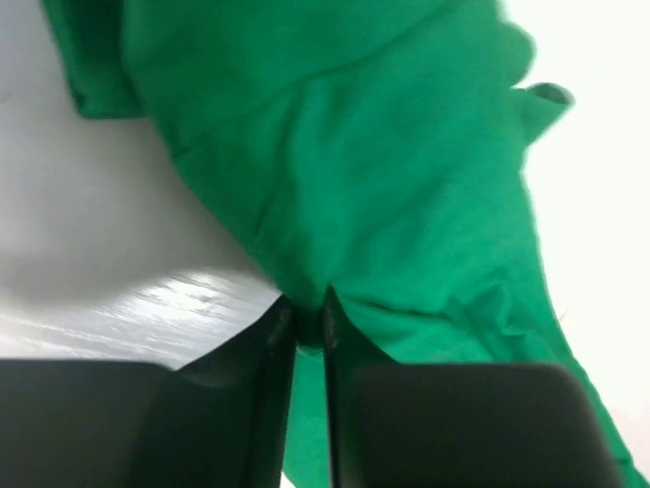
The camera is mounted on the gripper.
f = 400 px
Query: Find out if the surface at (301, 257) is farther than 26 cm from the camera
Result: no
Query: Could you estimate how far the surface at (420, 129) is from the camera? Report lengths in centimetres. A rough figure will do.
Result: Roughly 14 cm from the viewpoint.
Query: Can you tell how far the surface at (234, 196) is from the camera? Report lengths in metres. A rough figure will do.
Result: 0.12 m or so.
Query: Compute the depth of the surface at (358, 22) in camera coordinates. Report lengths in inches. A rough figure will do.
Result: Somewhere near 4 in.
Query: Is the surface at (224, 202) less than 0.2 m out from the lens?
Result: yes
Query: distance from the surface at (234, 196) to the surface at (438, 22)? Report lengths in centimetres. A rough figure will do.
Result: About 8 cm apart.
